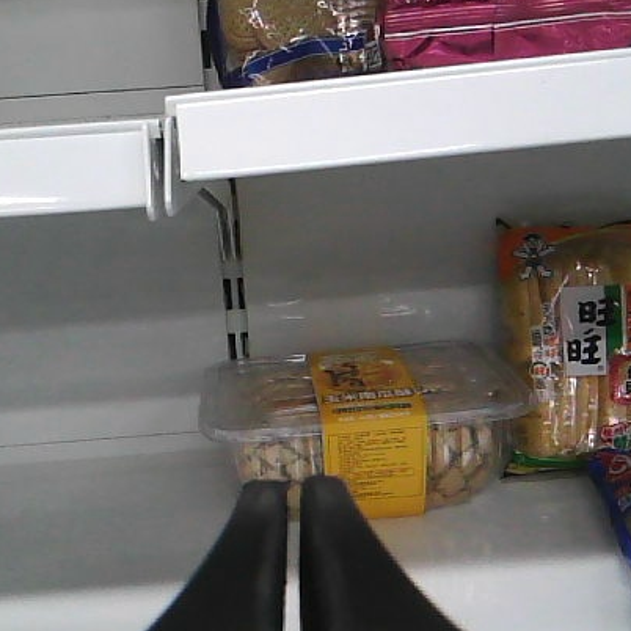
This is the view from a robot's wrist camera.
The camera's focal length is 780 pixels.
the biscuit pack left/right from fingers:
Right 59mm
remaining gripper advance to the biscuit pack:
378mm
